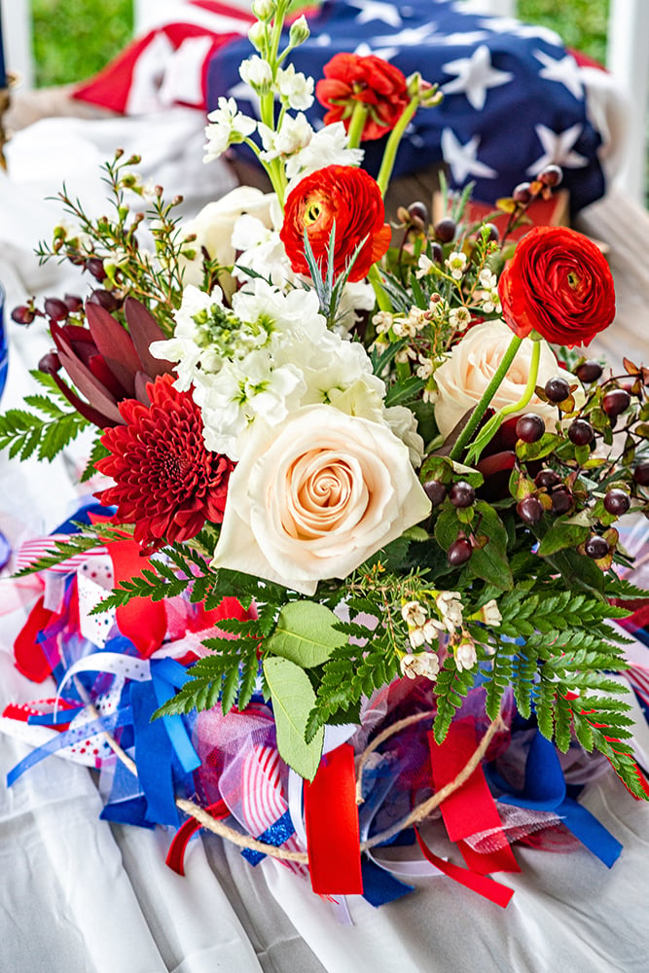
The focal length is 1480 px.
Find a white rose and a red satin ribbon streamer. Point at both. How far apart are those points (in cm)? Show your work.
White rose: at (317, 498), depth ≈ 58.6 cm
Red satin ribbon streamer: at (467, 800), depth ≈ 67.3 cm
Gap across the image ≈ 15.4 cm
Depth gap = 67.3 - 58.6 = 8.7 cm
Distance = sqrt(gap across the image^2 + depth gap^2) = sqrt(15.4^2 + 8.7^2) = 17.7 cm
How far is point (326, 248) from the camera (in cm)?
61.8
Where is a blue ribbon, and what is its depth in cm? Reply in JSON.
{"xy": [557, 799], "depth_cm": 69.3}
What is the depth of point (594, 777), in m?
0.720
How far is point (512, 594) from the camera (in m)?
0.619
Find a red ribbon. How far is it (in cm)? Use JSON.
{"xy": [334, 825], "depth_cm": 65.3}
